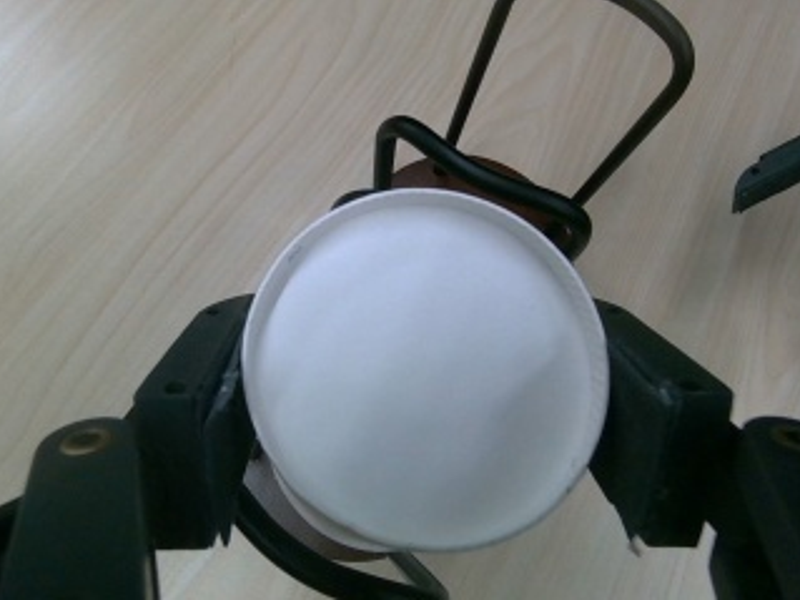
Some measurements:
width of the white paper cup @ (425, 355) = 5 centimetres.
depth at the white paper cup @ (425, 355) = 8 centimetres.
